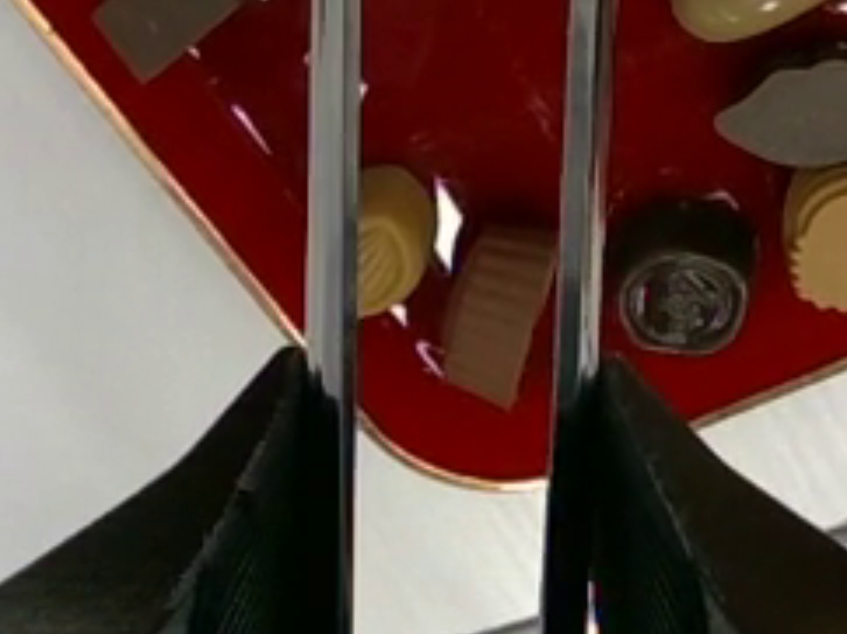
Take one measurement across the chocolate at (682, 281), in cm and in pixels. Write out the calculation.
Physical size ~ 2.7 cm
Opposite edges: (682, 201), (682, 352)
Size in the image = 352 - 201 = 151 px
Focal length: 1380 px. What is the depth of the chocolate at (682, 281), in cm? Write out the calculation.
Depth = focal length * physical size / size in the image = 1380 * 2.7 / 151 = 24.7 cm
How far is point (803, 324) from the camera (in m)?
0.25
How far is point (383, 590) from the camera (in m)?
0.31
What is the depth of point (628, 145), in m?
0.24
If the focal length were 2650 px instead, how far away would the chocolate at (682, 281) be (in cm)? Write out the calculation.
Depth = focal length * physical size / size in the image = 2650 * 2.7 / 151 = 47.4 cm
